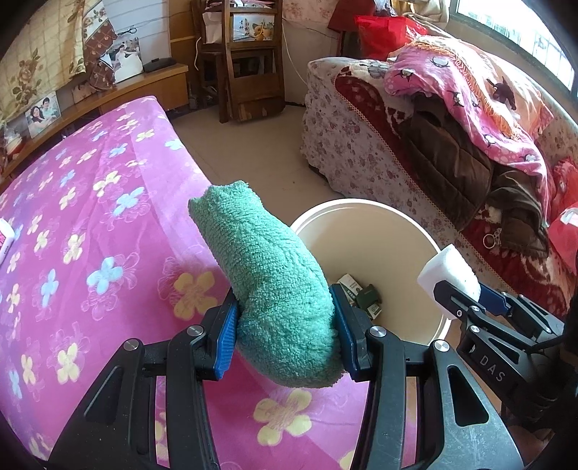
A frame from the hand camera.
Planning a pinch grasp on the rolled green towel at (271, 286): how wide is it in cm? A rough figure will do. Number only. 4
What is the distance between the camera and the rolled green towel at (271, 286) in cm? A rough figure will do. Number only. 9
